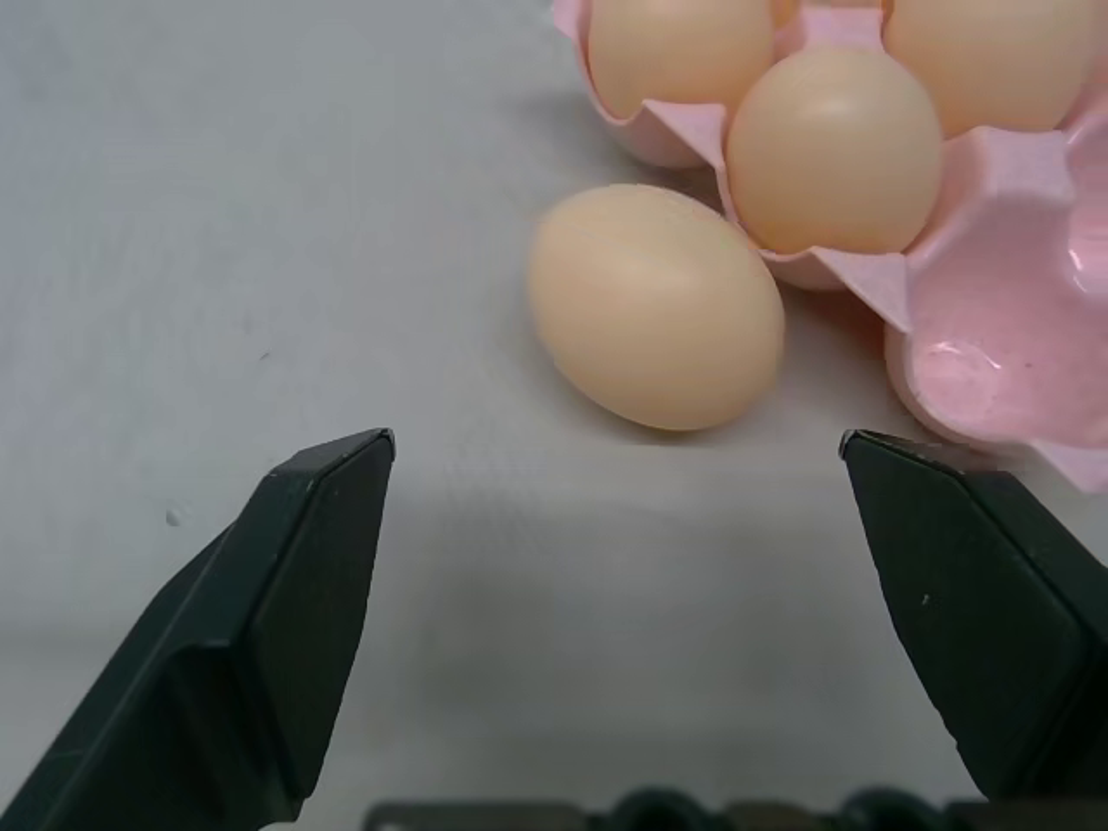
the egg at pixel (x=655, y=302) camera depth:
0.112 meters
width (the egg at pixel (x=655, y=302)):
0.044 meters
